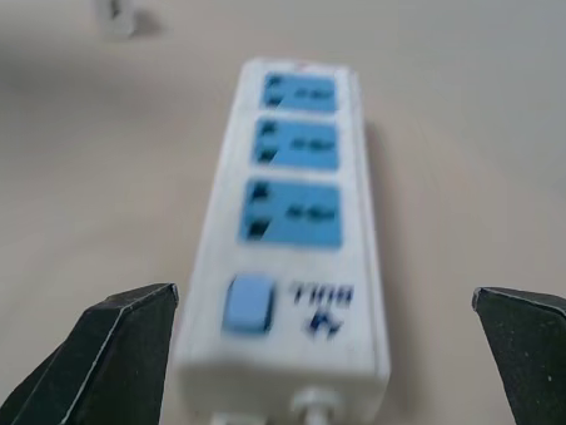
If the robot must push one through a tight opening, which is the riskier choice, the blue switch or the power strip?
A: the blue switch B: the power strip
B: the power strip
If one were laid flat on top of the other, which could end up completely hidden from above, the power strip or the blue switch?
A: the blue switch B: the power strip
A: the blue switch
